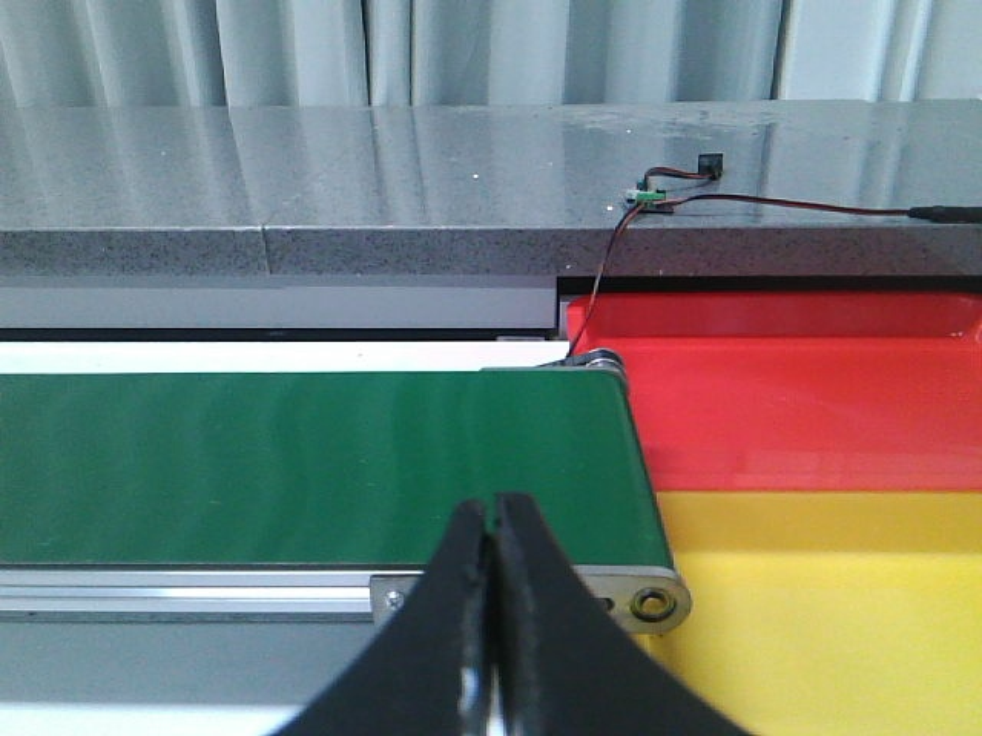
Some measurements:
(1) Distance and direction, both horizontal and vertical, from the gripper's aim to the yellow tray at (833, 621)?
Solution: Right 0.147 m, then down 0.157 m.
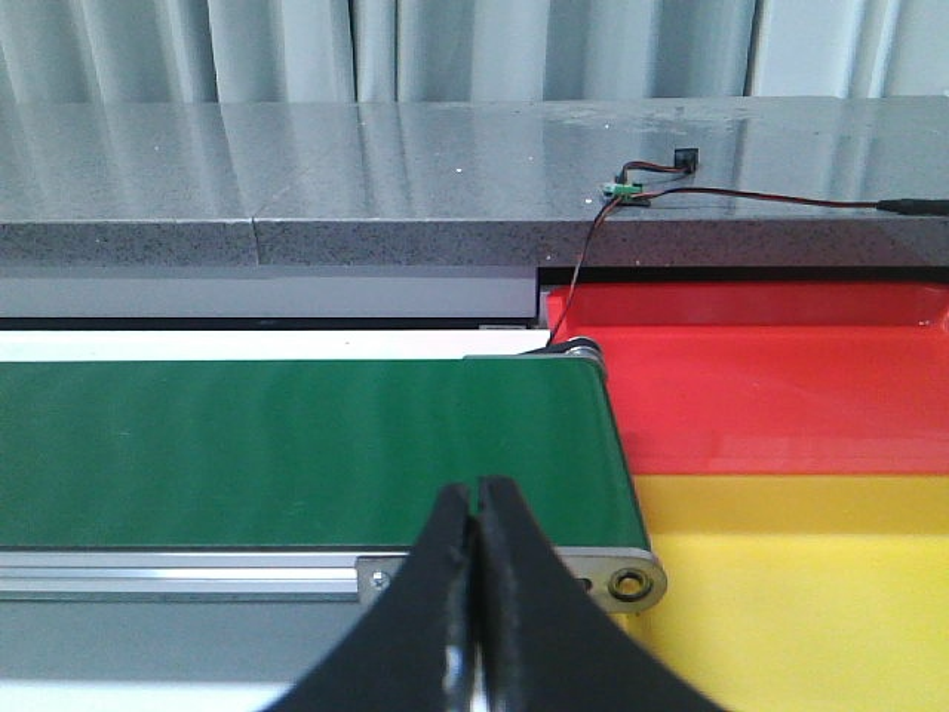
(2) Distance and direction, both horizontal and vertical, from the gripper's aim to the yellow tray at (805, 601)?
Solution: Right 0.147 m, then down 0.156 m.
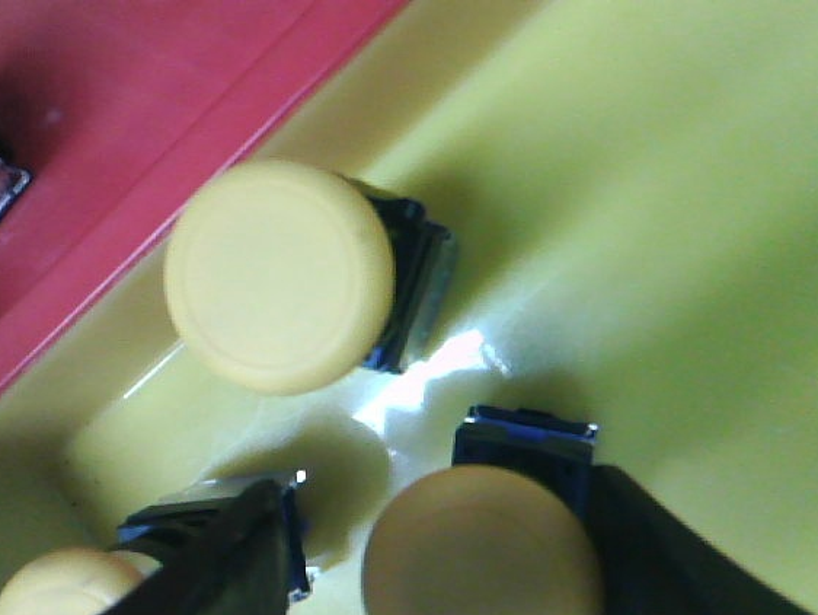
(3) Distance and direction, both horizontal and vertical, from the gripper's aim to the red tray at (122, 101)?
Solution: Left 0.090 m, then up 0.060 m.
